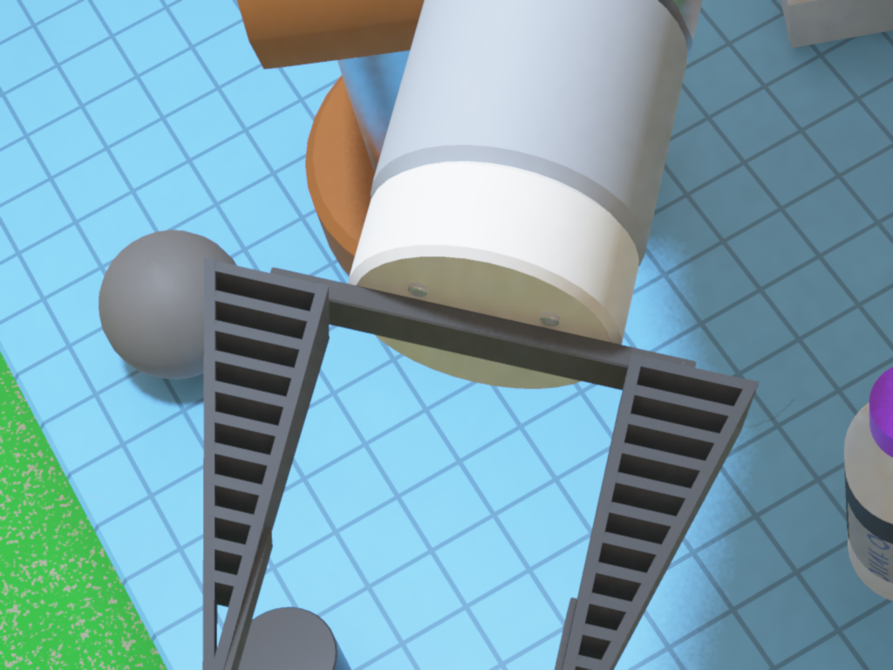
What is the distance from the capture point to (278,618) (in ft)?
2.62

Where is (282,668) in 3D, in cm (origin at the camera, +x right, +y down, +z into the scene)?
(-5.5, 11.3, 78.9)

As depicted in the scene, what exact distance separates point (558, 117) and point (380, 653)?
0.996 feet

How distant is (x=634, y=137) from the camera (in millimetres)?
597

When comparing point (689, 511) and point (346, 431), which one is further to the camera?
point (346, 431)

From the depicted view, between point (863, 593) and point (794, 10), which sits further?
point (794, 10)

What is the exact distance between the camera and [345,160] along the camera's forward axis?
0.90 metres

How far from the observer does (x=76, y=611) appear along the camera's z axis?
6.057 ft

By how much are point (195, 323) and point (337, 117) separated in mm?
107

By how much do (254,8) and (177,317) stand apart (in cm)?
15.0

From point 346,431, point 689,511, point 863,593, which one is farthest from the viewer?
point 346,431

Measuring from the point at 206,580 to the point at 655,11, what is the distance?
0.19 meters

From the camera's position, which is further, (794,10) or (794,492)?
(794,10)

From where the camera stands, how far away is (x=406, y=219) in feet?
1.90

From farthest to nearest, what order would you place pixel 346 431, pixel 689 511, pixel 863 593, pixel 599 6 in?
1. pixel 346 431
2. pixel 863 593
3. pixel 599 6
4. pixel 689 511

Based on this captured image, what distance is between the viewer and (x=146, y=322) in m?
0.86

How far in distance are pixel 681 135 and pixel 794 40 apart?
6.1 centimetres

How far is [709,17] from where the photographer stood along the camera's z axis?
95.3cm

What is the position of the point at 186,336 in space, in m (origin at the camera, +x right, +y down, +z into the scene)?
(-0.096, 0.000, 0.865)

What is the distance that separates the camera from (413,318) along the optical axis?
1.938 feet

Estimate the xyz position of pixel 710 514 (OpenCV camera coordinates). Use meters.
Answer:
(0.095, 0.064, 0.839)

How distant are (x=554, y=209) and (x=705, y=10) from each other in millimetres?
401

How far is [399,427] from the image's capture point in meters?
0.88
